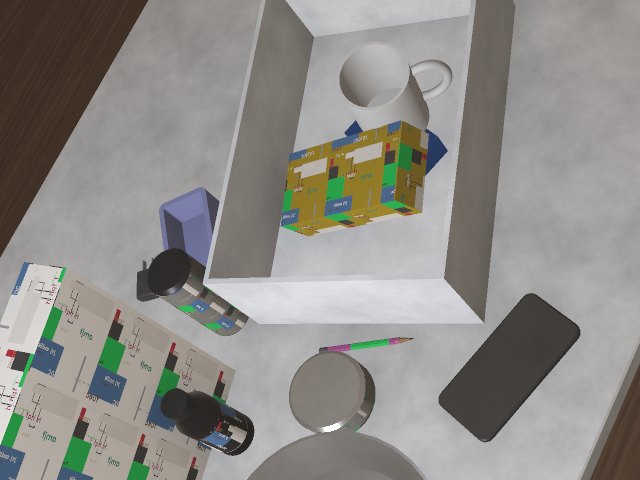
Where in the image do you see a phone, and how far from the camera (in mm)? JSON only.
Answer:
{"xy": [508, 367], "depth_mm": 1010}

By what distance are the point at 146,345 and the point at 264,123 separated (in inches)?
12.01

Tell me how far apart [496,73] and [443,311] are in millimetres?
269

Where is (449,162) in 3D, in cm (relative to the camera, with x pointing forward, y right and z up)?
(114.0, 14.0, 8.4)

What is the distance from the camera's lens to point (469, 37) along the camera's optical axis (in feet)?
3.444

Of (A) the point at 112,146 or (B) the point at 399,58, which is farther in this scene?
(A) the point at 112,146

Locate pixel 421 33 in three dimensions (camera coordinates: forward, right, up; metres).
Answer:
(1.230, 0.119, 0.241)

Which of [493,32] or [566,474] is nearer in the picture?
[566,474]

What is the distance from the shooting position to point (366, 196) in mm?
1063

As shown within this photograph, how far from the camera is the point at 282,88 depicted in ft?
4.017

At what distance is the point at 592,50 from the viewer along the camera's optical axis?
1.123 metres

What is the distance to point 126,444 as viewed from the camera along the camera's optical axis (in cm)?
100.5

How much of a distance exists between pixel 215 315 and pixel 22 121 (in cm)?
194.7

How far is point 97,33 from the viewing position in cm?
290.9

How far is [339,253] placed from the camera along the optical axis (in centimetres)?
115.5

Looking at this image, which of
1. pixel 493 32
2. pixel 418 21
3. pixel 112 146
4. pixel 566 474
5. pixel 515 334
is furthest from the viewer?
pixel 112 146

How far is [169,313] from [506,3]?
0.519m

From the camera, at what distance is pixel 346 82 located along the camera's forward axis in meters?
1.081

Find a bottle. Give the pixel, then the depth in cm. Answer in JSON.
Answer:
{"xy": [208, 421], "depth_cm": 104.0}
